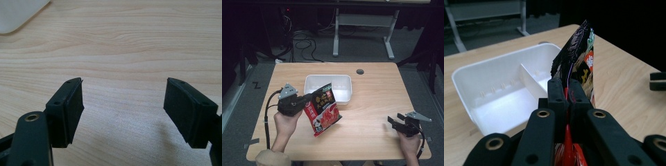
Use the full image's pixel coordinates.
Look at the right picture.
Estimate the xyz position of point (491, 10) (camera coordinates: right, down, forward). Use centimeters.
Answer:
(-66.5, -75.9, 152.6)

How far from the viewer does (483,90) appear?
1.044 feet

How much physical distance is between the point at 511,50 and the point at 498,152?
1.561 feet

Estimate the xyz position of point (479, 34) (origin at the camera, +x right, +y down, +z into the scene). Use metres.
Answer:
(-0.910, -0.578, 1.741)

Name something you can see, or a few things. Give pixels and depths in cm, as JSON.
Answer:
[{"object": "tray", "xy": [501, 93], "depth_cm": 34.3}, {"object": "packet", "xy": [578, 59], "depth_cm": 13.2}]

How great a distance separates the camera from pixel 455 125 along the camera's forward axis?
281mm

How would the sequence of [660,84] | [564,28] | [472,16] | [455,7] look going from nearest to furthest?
[660,84] < [564,28] < [455,7] < [472,16]

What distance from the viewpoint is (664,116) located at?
0.39 metres

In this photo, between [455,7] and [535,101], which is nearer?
[535,101]

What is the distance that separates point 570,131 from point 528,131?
0.03m

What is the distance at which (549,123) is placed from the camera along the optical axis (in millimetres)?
65

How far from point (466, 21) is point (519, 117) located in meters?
2.00

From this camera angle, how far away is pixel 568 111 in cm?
8.4

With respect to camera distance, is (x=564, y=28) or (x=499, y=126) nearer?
(x=499, y=126)

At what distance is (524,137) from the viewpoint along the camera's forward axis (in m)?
0.06

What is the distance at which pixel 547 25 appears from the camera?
2.24 m

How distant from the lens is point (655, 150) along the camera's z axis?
5.4 centimetres

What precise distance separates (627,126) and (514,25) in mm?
2049
